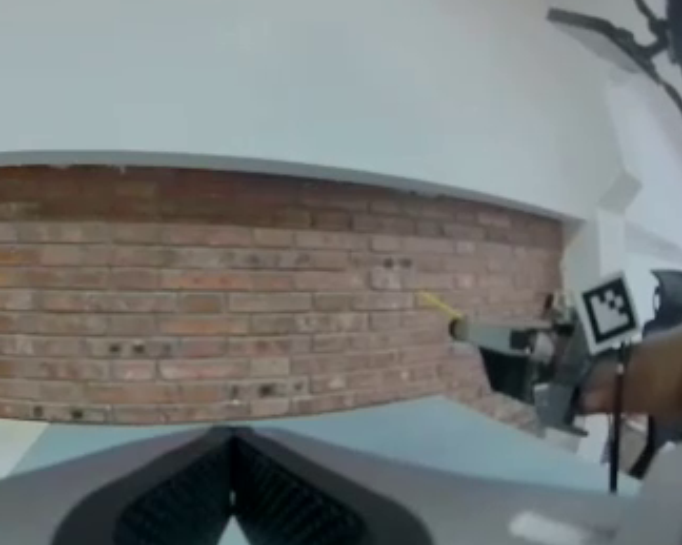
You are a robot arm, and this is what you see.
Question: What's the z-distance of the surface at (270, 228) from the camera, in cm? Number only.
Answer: 81.9

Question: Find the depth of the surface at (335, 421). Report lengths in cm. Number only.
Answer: 83.9

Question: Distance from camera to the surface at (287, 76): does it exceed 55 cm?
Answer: Yes.

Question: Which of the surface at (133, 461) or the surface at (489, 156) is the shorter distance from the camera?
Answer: surface at (133, 461)

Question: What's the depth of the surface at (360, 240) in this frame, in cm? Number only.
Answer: 95.6

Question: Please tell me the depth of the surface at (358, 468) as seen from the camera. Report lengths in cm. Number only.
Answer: 8.4

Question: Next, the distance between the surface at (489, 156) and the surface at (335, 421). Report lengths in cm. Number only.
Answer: 93.2

